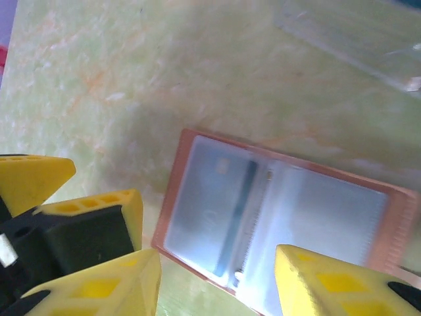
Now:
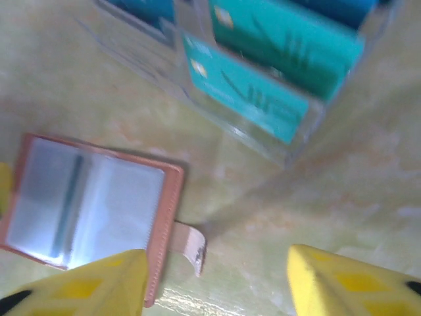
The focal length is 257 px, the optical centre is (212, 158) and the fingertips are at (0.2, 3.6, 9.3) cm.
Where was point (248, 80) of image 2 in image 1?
out of view
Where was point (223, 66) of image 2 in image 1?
out of view
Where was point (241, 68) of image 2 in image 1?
out of view
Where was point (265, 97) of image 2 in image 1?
out of view
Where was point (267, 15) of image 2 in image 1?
out of view
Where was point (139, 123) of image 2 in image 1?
[337, 123]
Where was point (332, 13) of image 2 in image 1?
out of view
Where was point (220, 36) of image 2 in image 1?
out of view
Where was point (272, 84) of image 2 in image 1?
out of view
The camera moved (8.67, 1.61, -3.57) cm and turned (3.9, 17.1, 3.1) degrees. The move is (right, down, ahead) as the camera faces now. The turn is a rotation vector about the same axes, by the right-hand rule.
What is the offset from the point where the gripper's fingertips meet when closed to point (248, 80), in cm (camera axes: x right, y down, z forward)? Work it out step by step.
Match in image 1: out of view, so can't triangulate
Depth by eye ≈ 14.4 cm
Right of the camera = (x − centre x) × depth / focal length = (248 − 212) × 14.4 / 257 = 2.0 cm
Down from the camera = (y − centre y) × depth / focal length = (80 − 158) × 14.4 / 257 = -4.4 cm
Offset = (right, down, depth) − fingertips = (2.0, -4.4, 14.4) − (0.2, 3.6, 9.3) = (1.8, -8.0, 5.1) cm
If I closed now, would that point be between the fingertips? no
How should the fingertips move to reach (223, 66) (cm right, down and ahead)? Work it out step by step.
Match in image 1: out of view, so can't triangulate
Depth by eye ≈ 14.8 cm
Right of the camera = (x − centre x) × depth / focal length = (223 − 212) × 14.8 / 257 = 0.6 cm
Down from the camera = (y − centre y) × depth / focal length = (66 − 158) × 14.8 / 257 = -5.3 cm
Offset = (right, down, depth) − fingertips = (0.6, -5.3, 14.8) − (0.2, 3.6, 9.3) = (0.4, -8.9, 5.5) cm
If I closed now, would that point be between the fingertips? no
